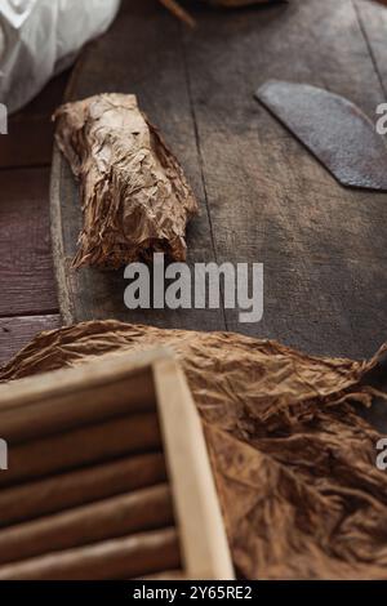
So which is further, the spot at pixel <299, 472> or the spot at pixel <268, 59>?
Answer:
spot at pixel <268, 59>
How much distance separates the camera from the rolled tobacco leaf bundle at <124, 182>? Answer in cm. A rough figure will do. Number only.
Answer:
109
Tell me: the spot at pixel <210, 362> or the spot at pixel <333, 137>, which is nearer the camera?
Answer:
spot at pixel <210, 362>
How far do you reckon the spot at pixel <299, 472> is from the rolled tobacco leaf bundle at <124, 182>? Answer in cm. A rough figure will do. Number only.
Answer:
31
